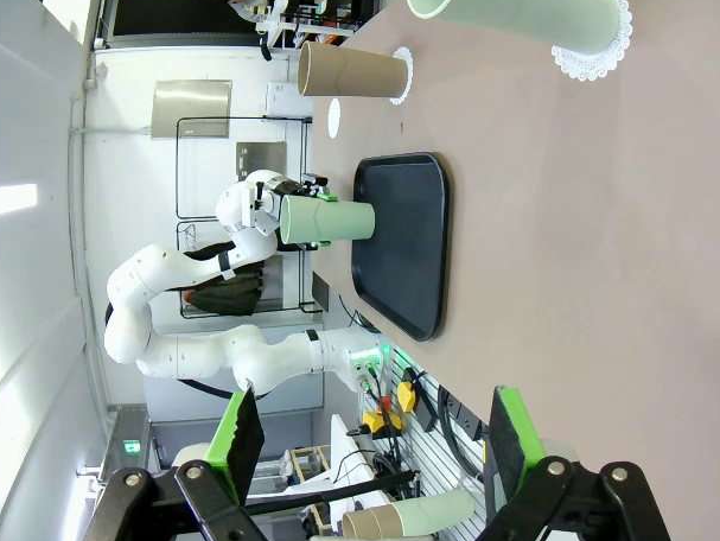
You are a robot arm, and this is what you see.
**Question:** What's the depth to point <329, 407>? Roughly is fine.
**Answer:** 4.4 metres.

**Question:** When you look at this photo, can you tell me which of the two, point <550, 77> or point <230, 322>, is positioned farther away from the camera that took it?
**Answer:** Point <230, 322>.

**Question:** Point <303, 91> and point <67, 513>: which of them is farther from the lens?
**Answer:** Point <67, 513>.

